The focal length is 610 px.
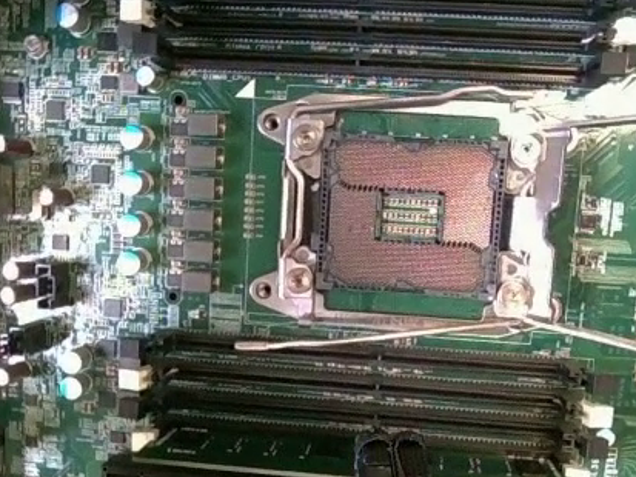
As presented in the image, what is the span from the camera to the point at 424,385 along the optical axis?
0.197m

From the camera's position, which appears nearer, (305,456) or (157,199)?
(305,456)

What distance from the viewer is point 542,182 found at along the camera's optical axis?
18.4 cm

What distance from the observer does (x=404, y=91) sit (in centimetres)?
19.9

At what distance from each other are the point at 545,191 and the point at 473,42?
5.2 centimetres

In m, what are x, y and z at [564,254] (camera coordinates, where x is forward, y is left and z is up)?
(0.194, -0.080, -0.005)

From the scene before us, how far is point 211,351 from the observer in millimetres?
206

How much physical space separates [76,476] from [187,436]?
5.5 cm

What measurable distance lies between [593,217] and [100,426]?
7.28 inches

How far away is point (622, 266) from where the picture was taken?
0.626ft

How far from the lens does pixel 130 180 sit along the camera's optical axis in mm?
202

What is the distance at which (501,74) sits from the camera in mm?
190

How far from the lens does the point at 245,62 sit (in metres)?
0.200

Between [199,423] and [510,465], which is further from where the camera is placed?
[199,423]

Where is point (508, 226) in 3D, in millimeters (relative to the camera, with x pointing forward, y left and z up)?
(193, -62, 4)

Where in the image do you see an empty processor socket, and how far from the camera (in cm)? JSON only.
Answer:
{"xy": [402, 213], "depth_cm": 19.8}

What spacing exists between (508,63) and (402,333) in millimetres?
90

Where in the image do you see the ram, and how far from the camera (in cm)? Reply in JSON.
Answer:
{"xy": [250, 446], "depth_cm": 19.2}
